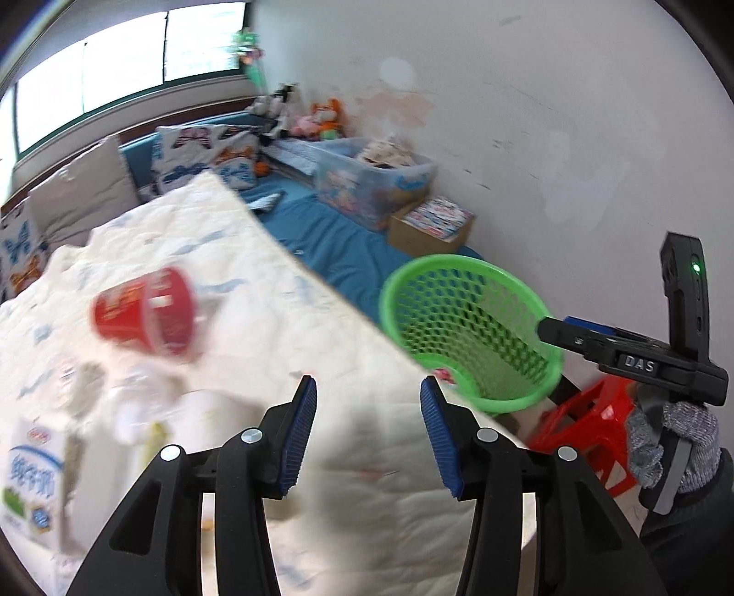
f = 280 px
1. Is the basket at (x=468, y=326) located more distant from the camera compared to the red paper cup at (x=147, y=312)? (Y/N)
Y
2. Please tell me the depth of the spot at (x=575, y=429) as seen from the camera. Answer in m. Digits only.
0.555
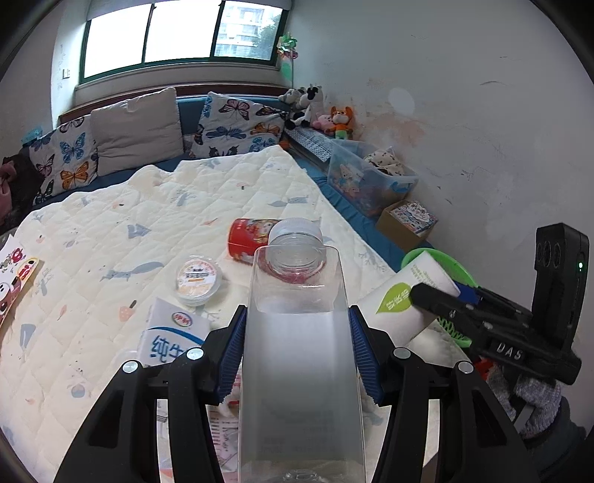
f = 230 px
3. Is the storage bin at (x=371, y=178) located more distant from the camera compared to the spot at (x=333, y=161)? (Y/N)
N
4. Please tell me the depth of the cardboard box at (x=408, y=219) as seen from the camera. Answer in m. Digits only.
0.994
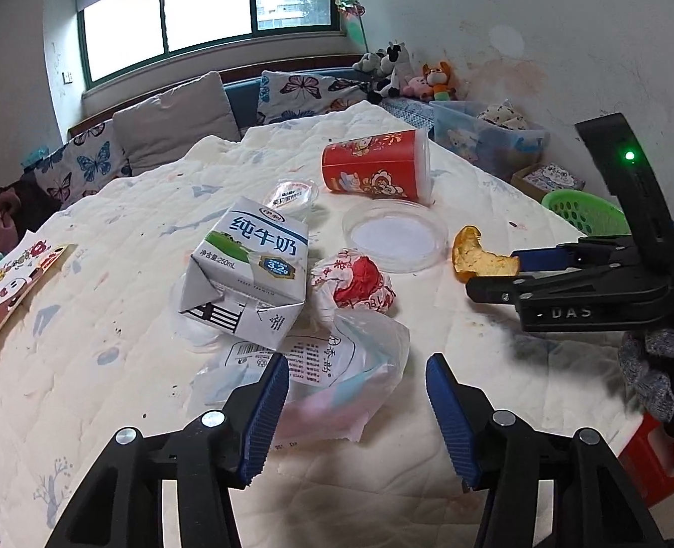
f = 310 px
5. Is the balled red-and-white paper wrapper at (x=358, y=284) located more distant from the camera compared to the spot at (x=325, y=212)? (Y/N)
N
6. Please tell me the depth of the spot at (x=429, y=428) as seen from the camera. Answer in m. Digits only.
0.153
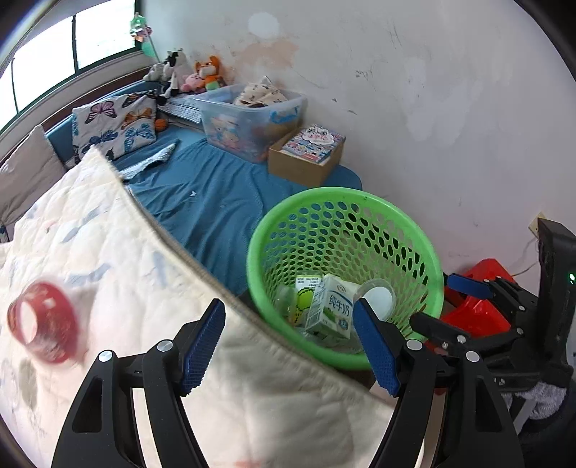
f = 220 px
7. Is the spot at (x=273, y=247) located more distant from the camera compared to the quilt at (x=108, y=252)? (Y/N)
Y
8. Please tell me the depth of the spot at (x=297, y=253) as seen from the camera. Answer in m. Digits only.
0.420
